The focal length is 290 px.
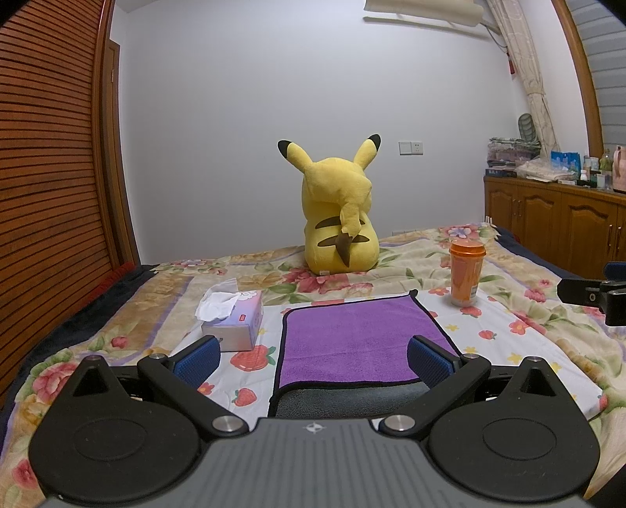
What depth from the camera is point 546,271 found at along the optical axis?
2.298 ft

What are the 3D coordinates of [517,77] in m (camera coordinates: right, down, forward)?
(1.518, -1.455, 1.428)

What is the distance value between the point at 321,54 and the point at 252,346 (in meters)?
1.84

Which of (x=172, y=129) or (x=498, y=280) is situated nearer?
(x=498, y=280)

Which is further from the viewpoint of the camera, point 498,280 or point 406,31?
point 406,31

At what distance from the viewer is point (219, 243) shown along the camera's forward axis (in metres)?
1.86

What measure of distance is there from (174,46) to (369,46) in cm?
133.5

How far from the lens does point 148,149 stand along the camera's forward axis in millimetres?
1610

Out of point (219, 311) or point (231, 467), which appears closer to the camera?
point (231, 467)

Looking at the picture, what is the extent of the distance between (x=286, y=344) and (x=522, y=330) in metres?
0.45

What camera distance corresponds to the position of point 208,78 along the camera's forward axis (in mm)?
1495

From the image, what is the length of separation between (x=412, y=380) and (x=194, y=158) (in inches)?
71.58

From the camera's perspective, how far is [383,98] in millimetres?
1619

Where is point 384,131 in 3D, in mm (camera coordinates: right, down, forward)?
(444, -899, 1695)

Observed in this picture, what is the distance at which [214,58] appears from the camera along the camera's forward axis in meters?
1.45

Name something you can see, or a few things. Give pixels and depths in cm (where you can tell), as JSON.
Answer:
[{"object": "wooden wardrobe", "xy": [51, 156]}, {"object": "tissue box", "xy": [234, 321], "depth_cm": 48.6}, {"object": "cabinet", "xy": [555, 219], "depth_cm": 115.6}, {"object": "grey underside", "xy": [351, 403], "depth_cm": 32.8}, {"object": "yellow plush toy", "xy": [340, 219], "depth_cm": 84.8}, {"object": "purple towel", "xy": [351, 340], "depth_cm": 49.8}]

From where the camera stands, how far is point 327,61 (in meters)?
1.52

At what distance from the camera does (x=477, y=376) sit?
0.08 metres
